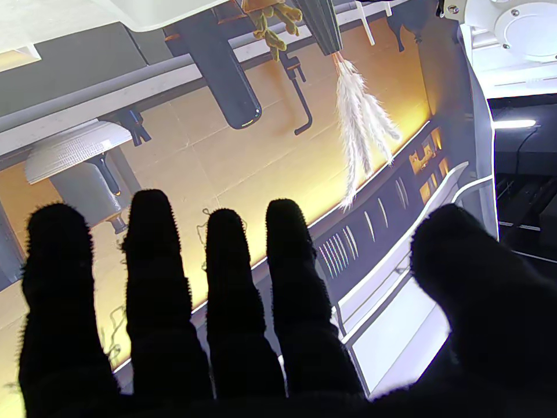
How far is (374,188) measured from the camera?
83.6 cm

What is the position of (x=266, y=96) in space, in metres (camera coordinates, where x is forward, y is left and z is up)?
(0.625, 0.027, 0.222)

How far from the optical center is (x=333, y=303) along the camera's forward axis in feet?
2.433

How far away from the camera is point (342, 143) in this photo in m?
0.758

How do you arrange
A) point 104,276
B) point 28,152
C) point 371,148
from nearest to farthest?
point 28,152, point 104,276, point 371,148

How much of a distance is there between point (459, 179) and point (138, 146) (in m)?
1.099

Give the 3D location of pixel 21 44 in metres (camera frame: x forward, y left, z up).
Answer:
(0.373, 0.335, 0.215)

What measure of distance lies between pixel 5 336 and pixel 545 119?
493.2 centimetres

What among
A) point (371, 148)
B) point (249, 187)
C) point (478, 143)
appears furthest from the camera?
point (478, 143)

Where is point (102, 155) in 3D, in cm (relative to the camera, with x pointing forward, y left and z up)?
(43.8, 25.8, 7.8)

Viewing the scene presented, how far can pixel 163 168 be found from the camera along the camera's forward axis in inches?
19.54

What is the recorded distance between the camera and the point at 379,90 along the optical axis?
880 mm

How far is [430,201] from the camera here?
3.367 ft

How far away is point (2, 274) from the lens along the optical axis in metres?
0.369

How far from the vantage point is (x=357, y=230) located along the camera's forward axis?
79.3cm

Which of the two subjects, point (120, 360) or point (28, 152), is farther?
point (120, 360)

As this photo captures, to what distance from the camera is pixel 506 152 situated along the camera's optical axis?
394.0cm

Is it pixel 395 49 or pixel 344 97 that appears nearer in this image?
pixel 344 97

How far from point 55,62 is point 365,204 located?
68.6 centimetres

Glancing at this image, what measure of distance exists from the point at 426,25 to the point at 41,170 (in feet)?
3.637

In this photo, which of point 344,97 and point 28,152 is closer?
point 28,152

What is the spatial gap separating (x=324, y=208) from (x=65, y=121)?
1.702 feet

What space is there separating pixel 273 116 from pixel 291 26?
0.213 m
